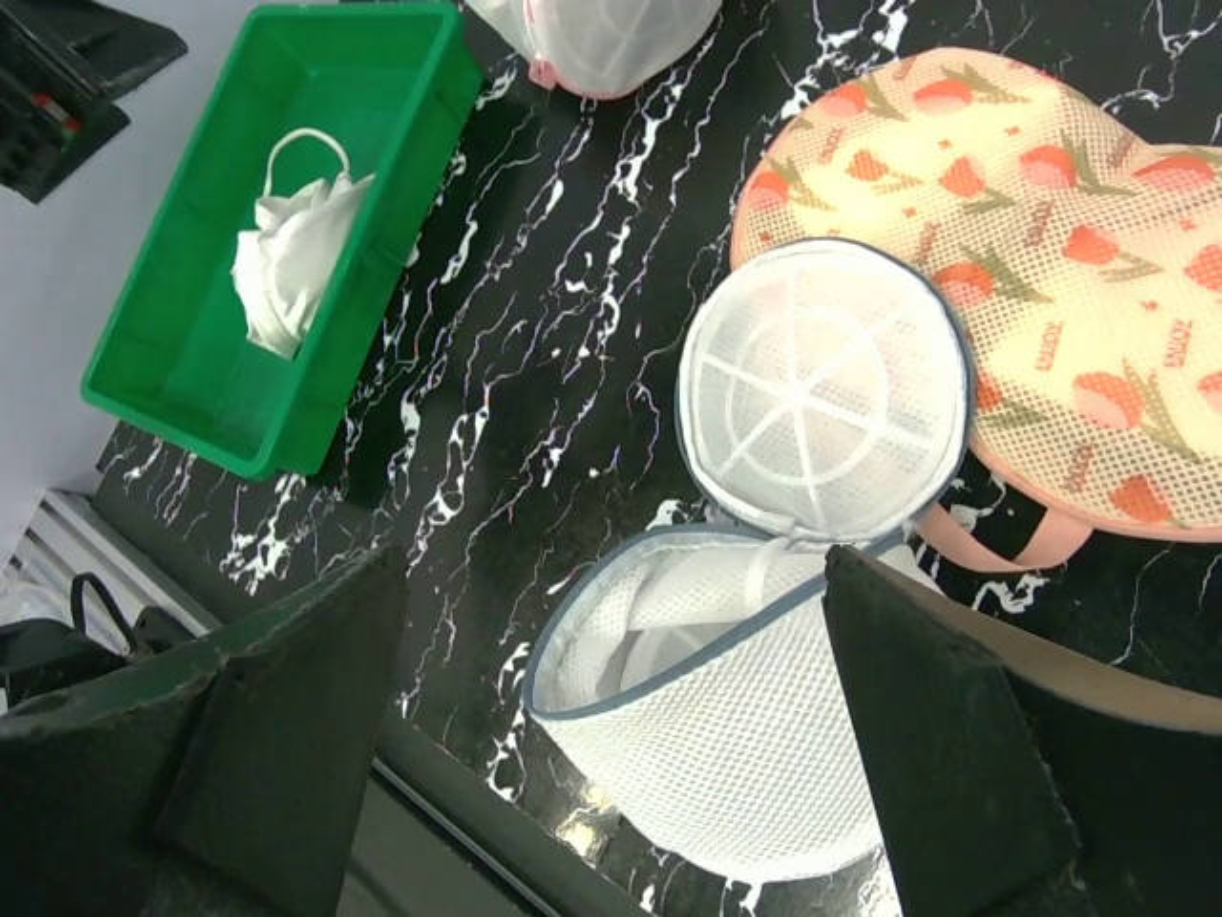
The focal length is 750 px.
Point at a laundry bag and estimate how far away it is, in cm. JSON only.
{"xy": [680, 677], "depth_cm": 29.6}
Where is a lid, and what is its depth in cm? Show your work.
Pixel: (825, 381)
Edges: (678, 382), (972, 396)
Span in the image = √((972 − 678)² + (396 − 382)²) = 294 px
Actual span ≈ 15.6 cm
Distance from the camera = focal length × actual span / span in the image = 750 × 15.6 / 294 = 39.8 cm
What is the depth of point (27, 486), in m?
0.69
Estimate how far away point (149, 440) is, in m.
0.66
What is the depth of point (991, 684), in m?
0.08
